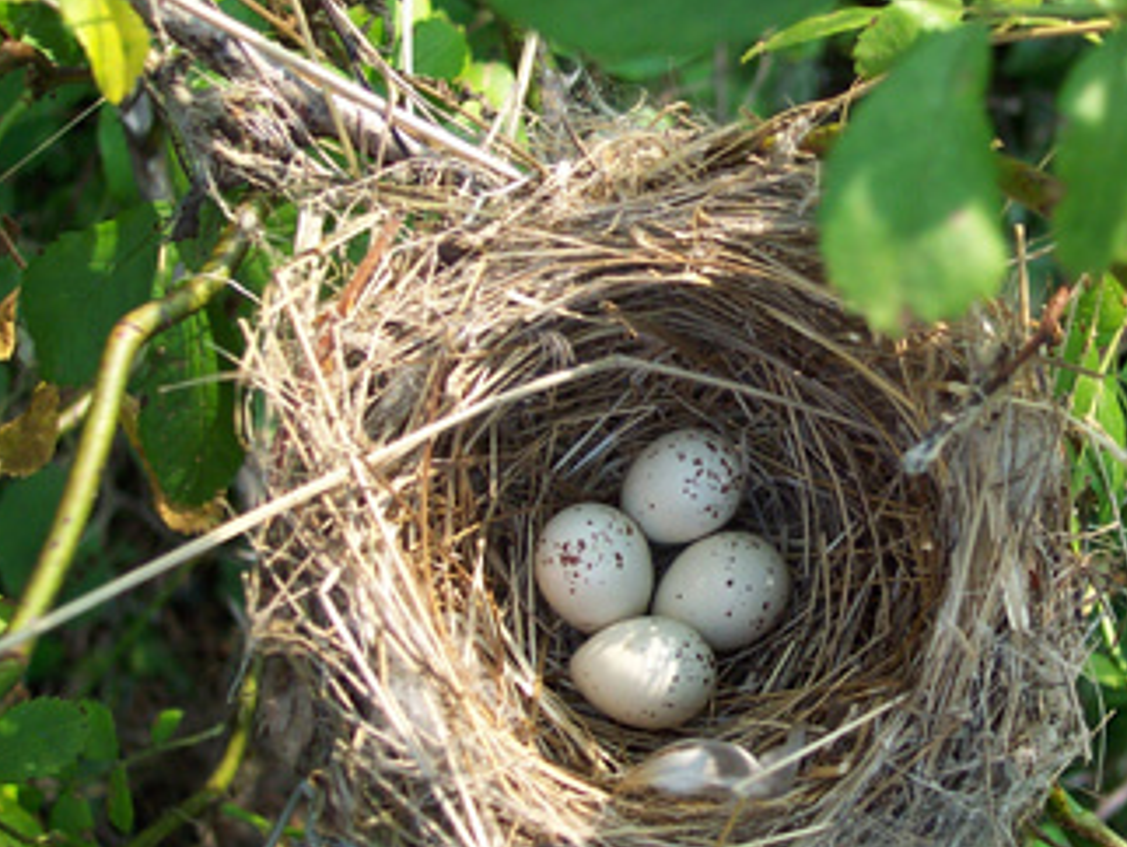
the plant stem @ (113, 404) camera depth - 237 mm
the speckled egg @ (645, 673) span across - 15 mm
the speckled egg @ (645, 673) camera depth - 295 mm
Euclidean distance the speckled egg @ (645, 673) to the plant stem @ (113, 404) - 90 mm
